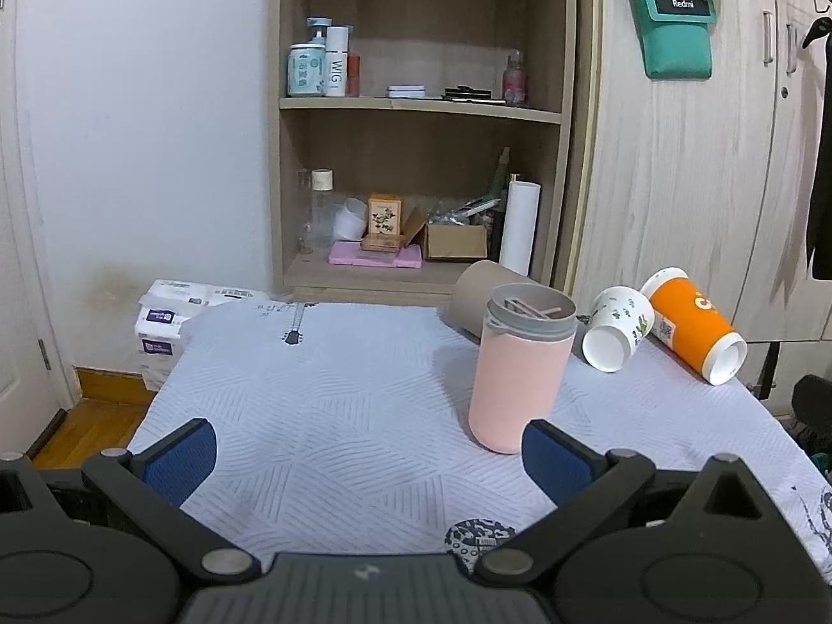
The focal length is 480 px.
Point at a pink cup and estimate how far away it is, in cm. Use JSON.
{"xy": [530, 322], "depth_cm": 27.6}
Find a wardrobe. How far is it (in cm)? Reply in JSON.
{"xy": [701, 174], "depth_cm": 63.1}
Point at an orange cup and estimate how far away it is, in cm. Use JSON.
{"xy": [690, 325], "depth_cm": 42.5}
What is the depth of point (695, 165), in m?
0.627
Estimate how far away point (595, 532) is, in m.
0.064
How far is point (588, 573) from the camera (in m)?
0.051
